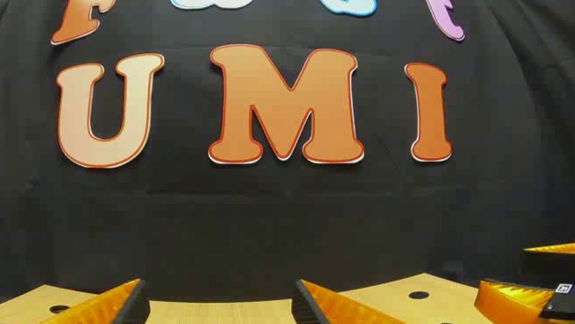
distance camera pixel (271, 282)
I need it in meters. Around 0.684 meters.
Please compute the straight-line distance between pixel (138, 182) and pixel (392, 128). I need it in meters. Around 0.673 meters.
what is distance of pixel (407, 134) to the camera
I need it in meters. Around 0.739 meters.
Say how far pixel (166, 209) is from pixel (271, 282). I need it in meters. Around 0.351 meters.
Guess how far pixel (138, 182) is from the lens. I need it in meters. Around 0.600 meters.
Along the viewing direction, how far away is pixel (312, 204)? I need it in meters. Around 0.691 meters.
Which is the closer of the two, pixel (392, 128) or pixel (166, 209)? Pixel (166, 209).
